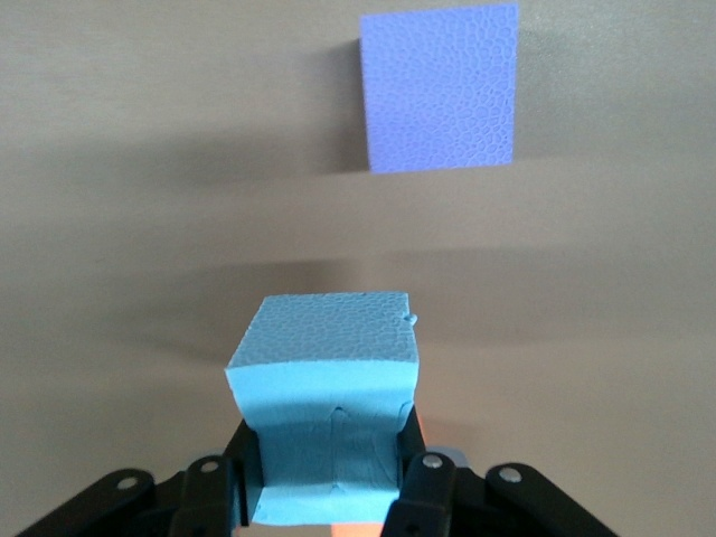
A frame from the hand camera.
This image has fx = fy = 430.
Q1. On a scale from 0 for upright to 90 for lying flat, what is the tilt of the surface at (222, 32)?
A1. about 90°

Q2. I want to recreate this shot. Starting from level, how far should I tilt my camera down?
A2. about 68°

